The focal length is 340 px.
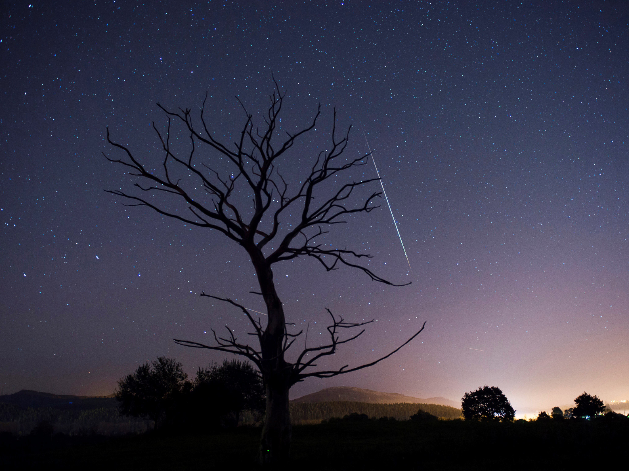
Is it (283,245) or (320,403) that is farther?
(320,403)

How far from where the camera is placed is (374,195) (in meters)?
6.24

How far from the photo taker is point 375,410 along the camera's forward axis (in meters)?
57.4

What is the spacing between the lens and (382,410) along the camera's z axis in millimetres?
58277

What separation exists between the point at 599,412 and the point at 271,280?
43.0m

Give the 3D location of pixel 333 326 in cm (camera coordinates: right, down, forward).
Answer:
(25, 125, 465)

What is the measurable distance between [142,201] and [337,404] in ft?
228

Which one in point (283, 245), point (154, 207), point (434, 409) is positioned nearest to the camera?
point (154, 207)

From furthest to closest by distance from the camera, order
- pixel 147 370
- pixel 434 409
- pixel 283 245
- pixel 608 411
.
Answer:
pixel 434 409 → pixel 147 370 → pixel 608 411 → pixel 283 245

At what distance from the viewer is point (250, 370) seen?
4328 centimetres

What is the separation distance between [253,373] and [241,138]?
42.9 m

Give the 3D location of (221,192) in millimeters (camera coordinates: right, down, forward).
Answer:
(-1555, -716, 5592)

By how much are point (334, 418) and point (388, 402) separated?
45.3 m

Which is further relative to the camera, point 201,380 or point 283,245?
point 201,380

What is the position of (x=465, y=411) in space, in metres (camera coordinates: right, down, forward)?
(14.92, 17.50, 34.07)

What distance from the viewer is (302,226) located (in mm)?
6258

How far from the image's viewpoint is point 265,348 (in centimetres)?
533

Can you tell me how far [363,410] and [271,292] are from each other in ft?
195

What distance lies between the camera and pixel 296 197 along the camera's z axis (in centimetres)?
644

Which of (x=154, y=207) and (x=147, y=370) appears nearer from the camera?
(x=154, y=207)

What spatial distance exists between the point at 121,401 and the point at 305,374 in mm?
42308

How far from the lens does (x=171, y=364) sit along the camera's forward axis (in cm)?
4022

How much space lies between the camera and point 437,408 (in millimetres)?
58573
